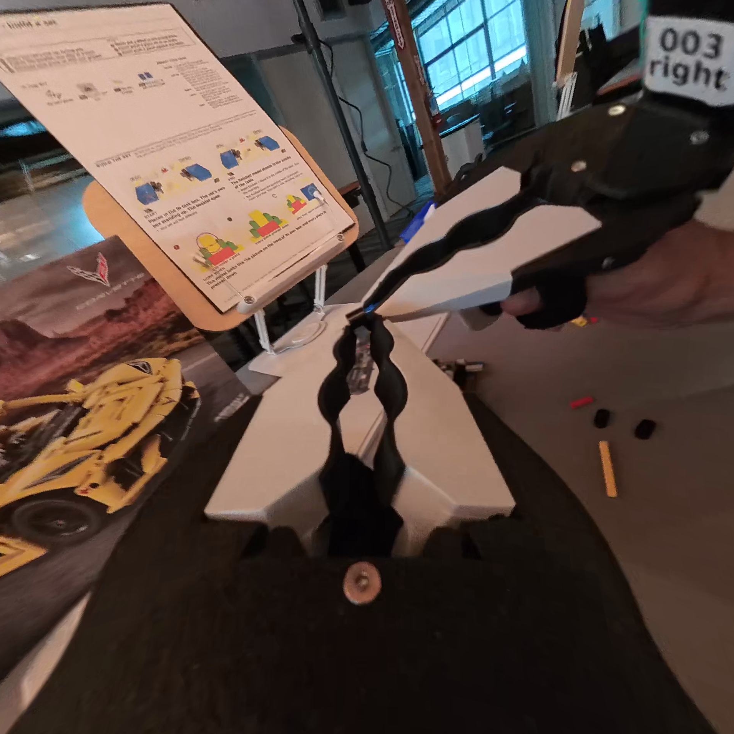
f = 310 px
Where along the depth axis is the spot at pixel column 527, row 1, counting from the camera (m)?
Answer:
About 4.816 m.
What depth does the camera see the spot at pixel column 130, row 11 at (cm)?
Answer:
About 45.8 cm.
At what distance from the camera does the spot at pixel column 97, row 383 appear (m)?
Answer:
About 0.313 m.
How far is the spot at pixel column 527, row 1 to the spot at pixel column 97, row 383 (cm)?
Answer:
About 781.2 cm.
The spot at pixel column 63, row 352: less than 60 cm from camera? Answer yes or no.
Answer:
Yes.
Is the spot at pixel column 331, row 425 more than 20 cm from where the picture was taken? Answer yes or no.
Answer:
No.
